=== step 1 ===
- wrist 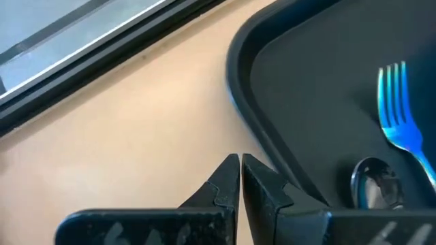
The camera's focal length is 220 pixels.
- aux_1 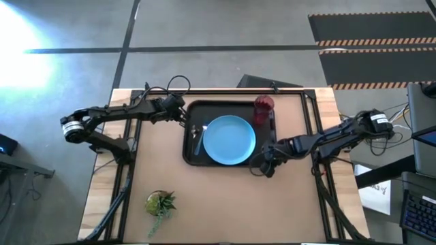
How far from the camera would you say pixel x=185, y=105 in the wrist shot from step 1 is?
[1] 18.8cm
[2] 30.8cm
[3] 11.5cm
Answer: 1
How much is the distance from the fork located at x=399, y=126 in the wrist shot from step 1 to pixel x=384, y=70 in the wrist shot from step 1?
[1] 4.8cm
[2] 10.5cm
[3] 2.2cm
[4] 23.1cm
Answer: 1
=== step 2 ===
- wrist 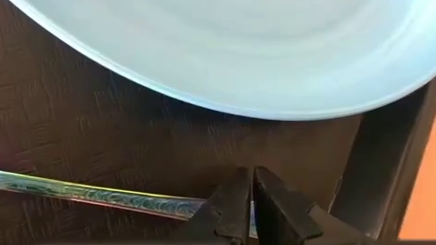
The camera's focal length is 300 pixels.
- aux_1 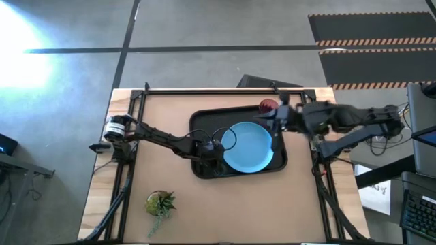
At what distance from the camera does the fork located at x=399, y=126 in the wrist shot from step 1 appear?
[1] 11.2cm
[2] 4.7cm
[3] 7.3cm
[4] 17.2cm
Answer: 4
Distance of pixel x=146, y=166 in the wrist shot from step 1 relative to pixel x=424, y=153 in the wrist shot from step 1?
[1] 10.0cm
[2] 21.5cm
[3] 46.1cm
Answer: 2
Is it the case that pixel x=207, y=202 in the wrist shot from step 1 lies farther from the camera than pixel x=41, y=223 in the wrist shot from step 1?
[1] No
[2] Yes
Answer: 1
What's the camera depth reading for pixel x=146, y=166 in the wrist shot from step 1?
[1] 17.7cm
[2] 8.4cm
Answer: 1
